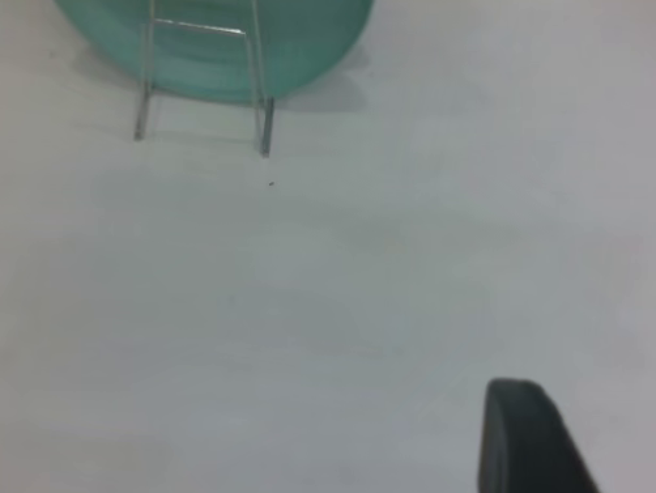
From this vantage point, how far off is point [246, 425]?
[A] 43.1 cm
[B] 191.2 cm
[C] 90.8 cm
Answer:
A
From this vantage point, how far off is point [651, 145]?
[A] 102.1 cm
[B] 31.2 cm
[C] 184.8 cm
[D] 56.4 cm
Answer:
D
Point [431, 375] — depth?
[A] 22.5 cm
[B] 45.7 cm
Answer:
B
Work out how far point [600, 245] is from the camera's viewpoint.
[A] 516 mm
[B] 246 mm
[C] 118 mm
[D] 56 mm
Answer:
A
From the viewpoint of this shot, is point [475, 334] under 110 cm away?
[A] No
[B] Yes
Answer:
B
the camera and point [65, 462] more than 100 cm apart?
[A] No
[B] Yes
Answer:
A
